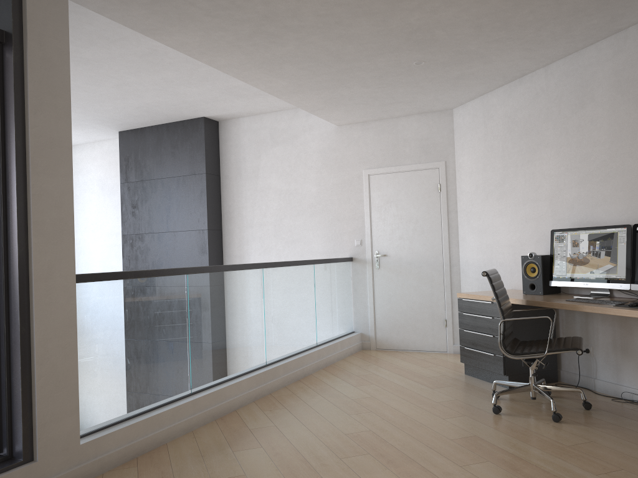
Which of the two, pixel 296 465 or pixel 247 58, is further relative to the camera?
pixel 247 58

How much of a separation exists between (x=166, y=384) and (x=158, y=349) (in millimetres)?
251

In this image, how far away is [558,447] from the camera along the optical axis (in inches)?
124

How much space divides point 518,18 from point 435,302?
3294mm

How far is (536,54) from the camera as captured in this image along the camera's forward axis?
14.6 ft

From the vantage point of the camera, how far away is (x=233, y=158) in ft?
24.2

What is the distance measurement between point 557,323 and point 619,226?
1.11m

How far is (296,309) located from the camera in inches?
210

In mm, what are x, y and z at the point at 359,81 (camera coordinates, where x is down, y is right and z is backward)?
(-1423, 368, -4979)

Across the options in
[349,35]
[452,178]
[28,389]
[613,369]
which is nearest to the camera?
[28,389]

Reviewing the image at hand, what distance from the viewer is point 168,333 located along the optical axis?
12.2 ft

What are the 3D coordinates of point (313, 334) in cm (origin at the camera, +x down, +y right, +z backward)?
(98, -6, -563)

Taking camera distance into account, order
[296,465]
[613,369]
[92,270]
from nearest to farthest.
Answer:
1. [296,465]
2. [613,369]
3. [92,270]

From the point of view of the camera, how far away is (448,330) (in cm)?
611

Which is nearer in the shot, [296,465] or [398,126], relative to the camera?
[296,465]

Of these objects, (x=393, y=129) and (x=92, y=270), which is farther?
(x=92, y=270)

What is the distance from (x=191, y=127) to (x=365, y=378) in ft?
13.5

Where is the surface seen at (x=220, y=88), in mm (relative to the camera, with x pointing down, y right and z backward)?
(-1643, -1074, -6008)

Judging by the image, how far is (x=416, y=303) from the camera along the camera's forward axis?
20.6ft

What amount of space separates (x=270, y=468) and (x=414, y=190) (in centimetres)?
398

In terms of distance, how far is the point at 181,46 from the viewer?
13.1 feet

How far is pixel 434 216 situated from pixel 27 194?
4.41 m

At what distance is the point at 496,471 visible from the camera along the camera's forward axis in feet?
9.37
